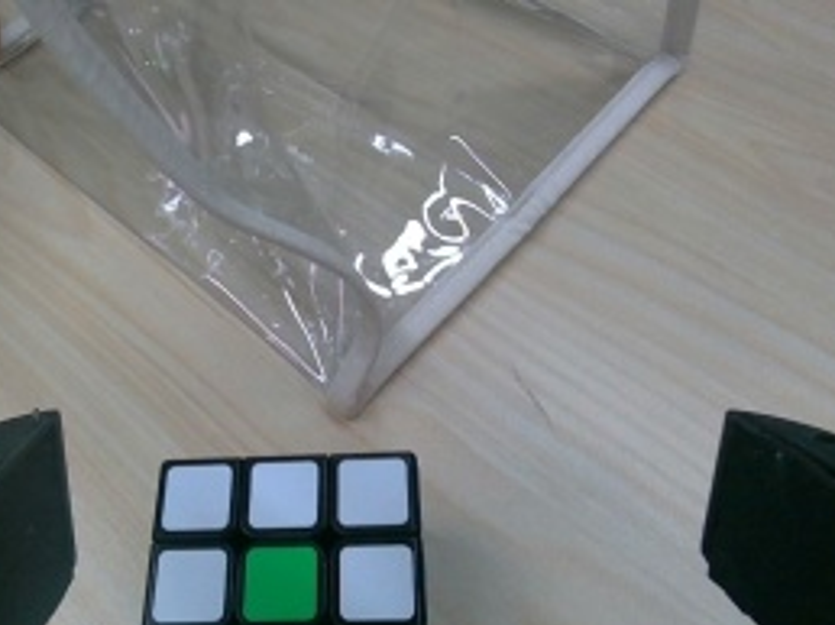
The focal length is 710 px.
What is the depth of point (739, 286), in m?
0.226
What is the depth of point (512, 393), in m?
0.216
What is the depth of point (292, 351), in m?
0.232
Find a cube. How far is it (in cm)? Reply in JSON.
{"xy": [283, 590], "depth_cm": 13.9}
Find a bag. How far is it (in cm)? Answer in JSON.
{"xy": [338, 179], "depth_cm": 26.4}
